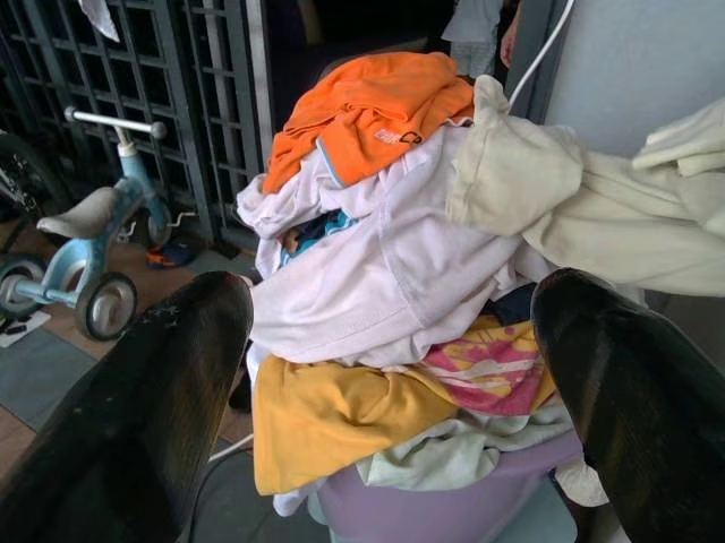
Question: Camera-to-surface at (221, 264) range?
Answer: About 122.8 centimetres

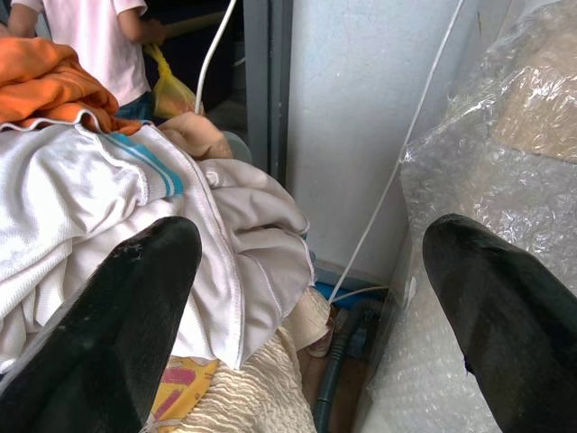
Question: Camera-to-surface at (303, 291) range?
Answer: About 33.3 centimetres

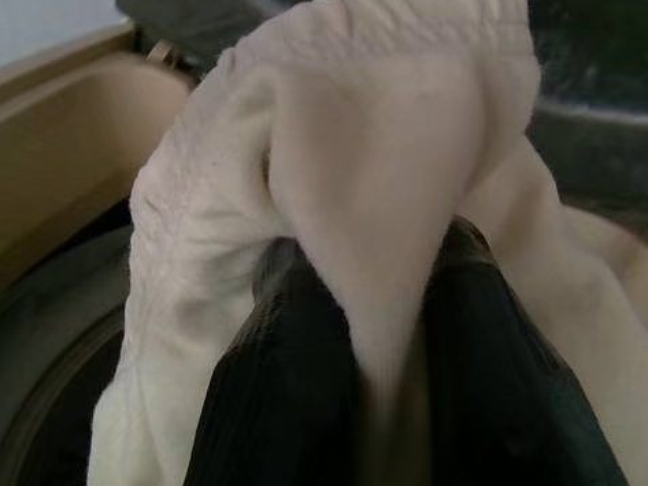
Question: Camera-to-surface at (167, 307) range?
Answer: About 10.1 centimetres

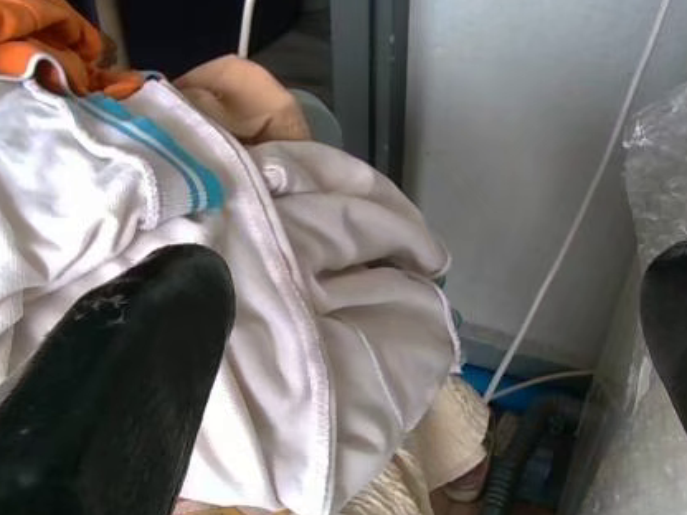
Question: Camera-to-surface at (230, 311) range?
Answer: About 11.0 centimetres

